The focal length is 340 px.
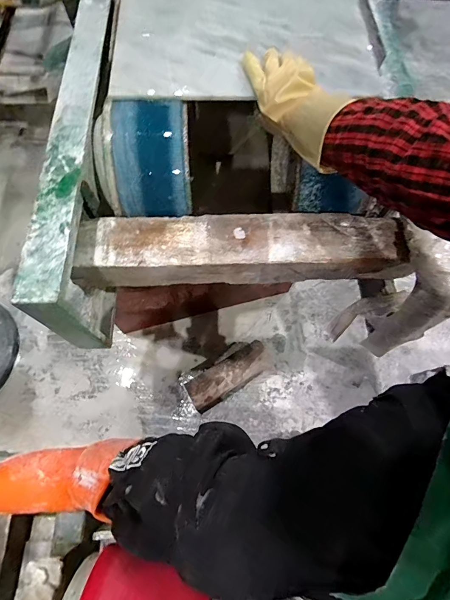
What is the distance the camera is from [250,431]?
1019mm

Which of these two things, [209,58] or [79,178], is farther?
[209,58]

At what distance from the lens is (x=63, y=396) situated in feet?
3.473

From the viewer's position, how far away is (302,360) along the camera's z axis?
1.118m

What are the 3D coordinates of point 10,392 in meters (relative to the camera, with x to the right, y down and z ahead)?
(-0.675, 0.292, 1.065)

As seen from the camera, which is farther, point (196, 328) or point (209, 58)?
point (196, 328)

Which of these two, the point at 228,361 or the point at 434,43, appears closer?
the point at 228,361

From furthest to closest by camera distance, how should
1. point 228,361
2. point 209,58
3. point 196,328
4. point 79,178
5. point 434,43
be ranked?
point 434,43 > point 196,328 > point 228,361 > point 209,58 > point 79,178

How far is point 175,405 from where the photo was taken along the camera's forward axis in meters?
1.054

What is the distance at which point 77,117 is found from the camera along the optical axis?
56.1cm

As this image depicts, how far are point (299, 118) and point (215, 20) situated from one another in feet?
1.088

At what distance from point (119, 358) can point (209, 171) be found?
822mm

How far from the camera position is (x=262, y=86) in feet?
1.722

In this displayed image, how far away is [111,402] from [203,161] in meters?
0.974

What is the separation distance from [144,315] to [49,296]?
573mm

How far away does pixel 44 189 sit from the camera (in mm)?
511

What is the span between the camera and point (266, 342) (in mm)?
1143

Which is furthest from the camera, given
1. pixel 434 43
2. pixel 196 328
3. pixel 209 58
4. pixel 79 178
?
pixel 434 43

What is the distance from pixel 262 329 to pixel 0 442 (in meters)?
0.868

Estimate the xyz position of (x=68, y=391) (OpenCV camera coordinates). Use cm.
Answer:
(-49.3, 28.7, 106.6)

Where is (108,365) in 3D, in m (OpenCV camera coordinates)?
(-0.379, 0.213, 1.098)

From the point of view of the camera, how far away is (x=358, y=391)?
1077mm

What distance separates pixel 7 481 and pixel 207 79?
2.289 ft
